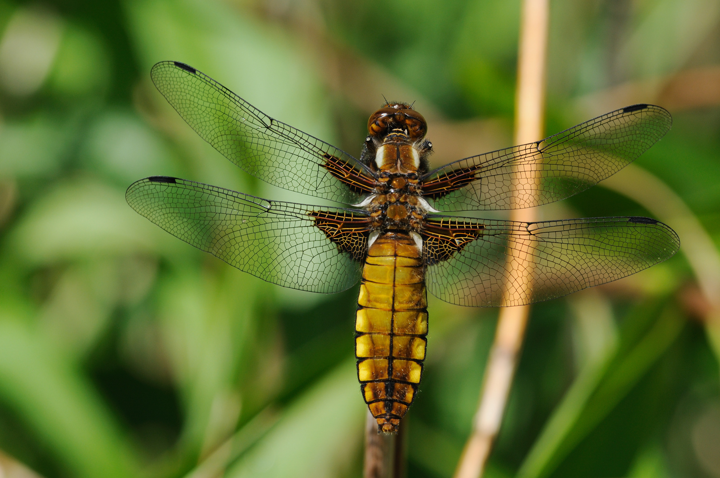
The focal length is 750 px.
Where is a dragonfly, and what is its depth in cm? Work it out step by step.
Pixel: (402, 217)
Endpoints: (126, 195), (679, 242)
Size in pixels = √((679 − 126)² + (242 − 195)²) = 555 px
Real size ≈ 7.4 cm
Distance = focal length × real size / size in pixels = 750 × 7.4 / 555 = 10.0 cm
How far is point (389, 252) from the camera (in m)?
0.09
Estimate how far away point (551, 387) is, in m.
0.14
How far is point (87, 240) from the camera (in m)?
0.14
